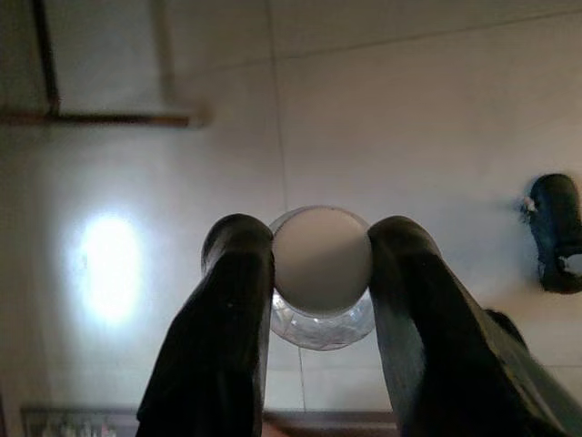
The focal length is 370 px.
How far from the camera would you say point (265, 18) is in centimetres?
65.9

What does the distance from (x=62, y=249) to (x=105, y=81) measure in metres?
0.38

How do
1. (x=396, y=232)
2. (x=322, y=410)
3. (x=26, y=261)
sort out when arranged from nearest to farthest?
(x=396, y=232), (x=322, y=410), (x=26, y=261)

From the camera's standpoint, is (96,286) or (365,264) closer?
(365,264)

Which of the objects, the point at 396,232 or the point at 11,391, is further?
the point at 11,391

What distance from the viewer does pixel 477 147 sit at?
60.7cm

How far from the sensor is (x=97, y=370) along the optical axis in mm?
834

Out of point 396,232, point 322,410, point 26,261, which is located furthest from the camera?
point 26,261

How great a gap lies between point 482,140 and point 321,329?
602 mm

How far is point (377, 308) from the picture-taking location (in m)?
0.09

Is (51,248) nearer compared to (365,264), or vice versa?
(365,264)

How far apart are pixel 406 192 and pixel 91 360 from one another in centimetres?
78.0

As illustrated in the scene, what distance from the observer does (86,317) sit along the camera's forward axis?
0.82m

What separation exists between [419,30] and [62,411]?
1.13 metres

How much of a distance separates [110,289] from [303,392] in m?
0.46

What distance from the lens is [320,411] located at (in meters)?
0.72

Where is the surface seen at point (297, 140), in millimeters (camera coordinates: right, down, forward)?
(8, -138, 669)

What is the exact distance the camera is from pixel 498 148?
0.60m

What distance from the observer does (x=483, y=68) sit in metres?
0.59

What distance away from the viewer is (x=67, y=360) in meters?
0.85

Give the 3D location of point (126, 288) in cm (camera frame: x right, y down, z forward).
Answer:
(-35.4, 15.2, 77.8)

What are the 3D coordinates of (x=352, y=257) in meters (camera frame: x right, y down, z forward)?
(0.015, 0.010, 0.092)

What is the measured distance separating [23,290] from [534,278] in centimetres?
106.8
